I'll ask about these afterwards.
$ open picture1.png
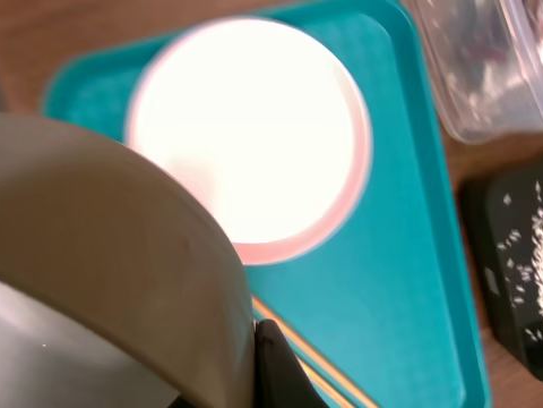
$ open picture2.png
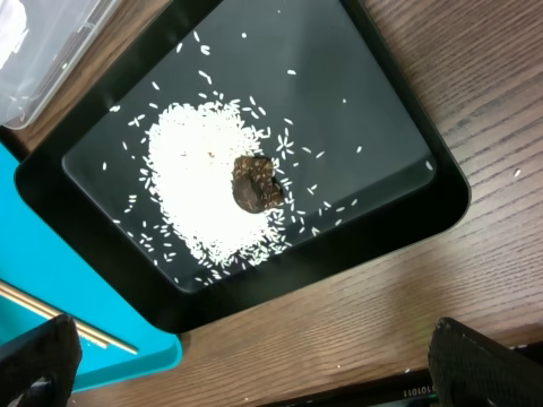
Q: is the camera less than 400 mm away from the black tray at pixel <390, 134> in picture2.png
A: yes
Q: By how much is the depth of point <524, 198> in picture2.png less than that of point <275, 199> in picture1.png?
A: 67 mm
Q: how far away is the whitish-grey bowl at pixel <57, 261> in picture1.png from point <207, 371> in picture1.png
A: 29 mm
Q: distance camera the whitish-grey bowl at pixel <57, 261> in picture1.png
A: 51 mm
